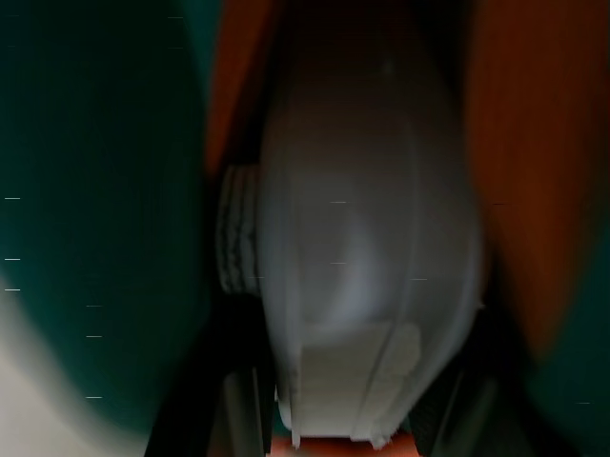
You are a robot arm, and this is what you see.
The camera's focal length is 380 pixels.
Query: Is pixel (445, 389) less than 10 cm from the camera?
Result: Yes.
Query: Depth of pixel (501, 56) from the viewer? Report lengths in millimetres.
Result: 64 mm or so.
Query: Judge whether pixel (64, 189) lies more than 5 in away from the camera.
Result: No.
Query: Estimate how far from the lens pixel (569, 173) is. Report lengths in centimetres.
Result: 6.3 cm or so.
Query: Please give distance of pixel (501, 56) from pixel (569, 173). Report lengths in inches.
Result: It's about 0.9 in.
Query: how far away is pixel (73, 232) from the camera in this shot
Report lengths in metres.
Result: The camera is 0.071 m from pixel (73, 232).
